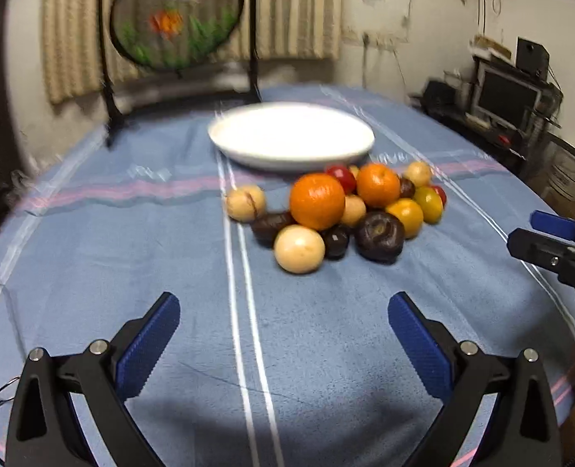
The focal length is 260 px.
I wonder if the point at (373, 291) is further away from the camera than the white oval plate at (289, 135).
No
Compute the depth of the point at (428, 98) in camera coordinates.
1086 mm
From the camera, how far is the point at (362, 277)?
202 mm
How far into the scene is the point at (385, 125), counting from the camera?
466 mm
Say which is nearer to the lens: the point at (397, 360) or the point at (151, 153).
The point at (397, 360)
